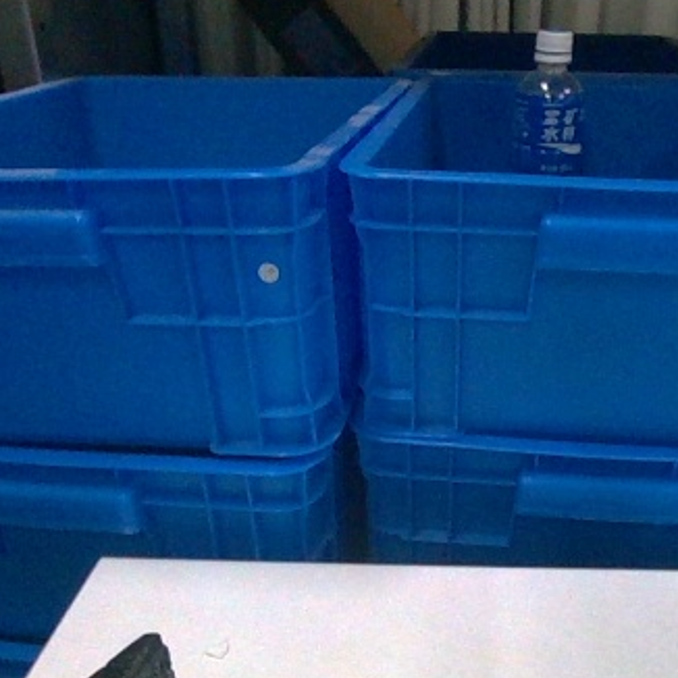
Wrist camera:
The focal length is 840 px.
**Question:** By how much should the gripper move forward to bring its tips level with the blue box at pixel 627,304?
1. 14 inches 2. 23 inches 3. 9 inches
**Answer:** 1. 14 inches

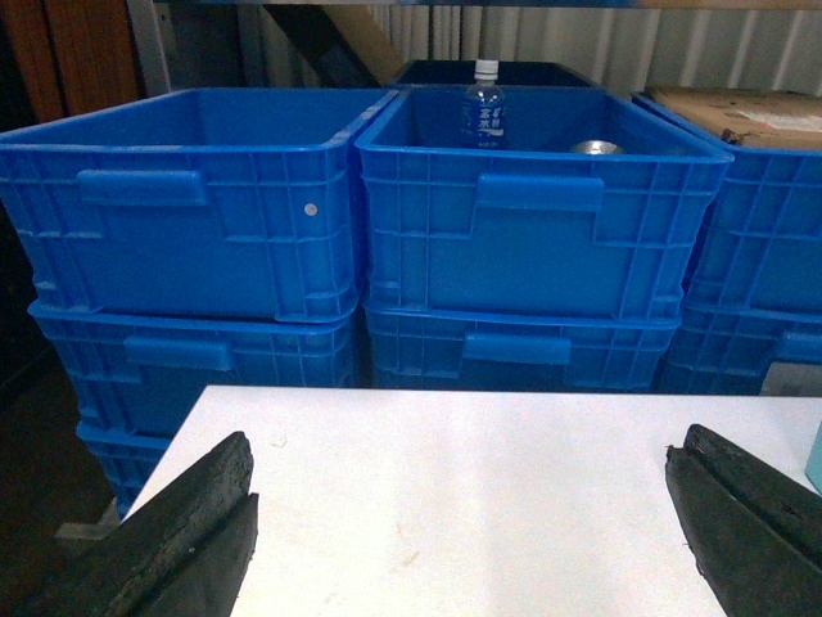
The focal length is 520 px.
**Question:** By how much should the gripper move forward to bring its tips level with the blue box at pixel 532,228?
1. 77 inches 2. 25 inches 3. 44 inches 4. 14 inches
**Answer:** 4. 14 inches

